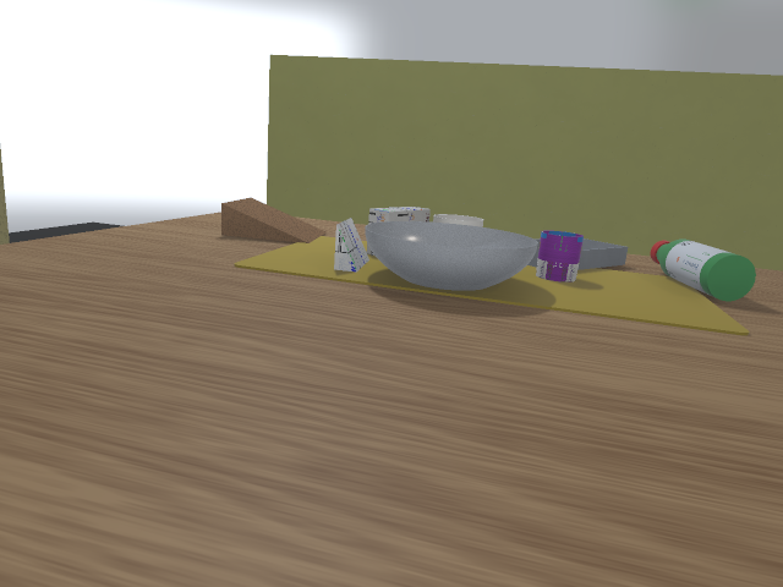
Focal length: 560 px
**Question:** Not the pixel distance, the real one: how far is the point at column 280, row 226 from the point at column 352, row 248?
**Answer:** ~0.180 m.

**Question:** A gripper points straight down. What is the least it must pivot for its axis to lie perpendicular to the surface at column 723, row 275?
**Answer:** ~90 deg.

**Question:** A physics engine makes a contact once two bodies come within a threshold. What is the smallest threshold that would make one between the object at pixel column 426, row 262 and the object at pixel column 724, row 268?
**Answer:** ~0.176 m.

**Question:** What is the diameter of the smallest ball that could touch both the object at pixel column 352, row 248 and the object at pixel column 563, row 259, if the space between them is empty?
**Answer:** ~0.185 m.

